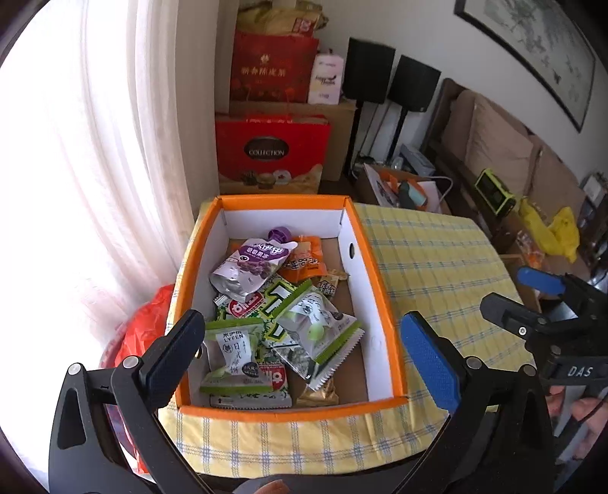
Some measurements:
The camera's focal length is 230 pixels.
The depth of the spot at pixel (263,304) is 23.7 cm.
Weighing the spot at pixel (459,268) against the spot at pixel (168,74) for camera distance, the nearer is the spot at pixel (168,74).
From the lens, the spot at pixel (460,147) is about 80.8 cm away.
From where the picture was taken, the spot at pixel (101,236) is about 26.5 cm away.
